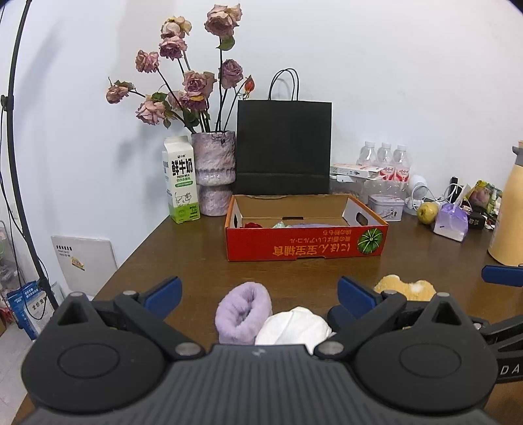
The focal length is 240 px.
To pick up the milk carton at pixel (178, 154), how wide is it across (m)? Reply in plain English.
0.080 m, roughly.
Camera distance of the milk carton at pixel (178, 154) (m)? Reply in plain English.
I'd say 0.595 m.
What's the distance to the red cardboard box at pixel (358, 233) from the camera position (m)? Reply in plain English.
About 0.452 m from the camera.
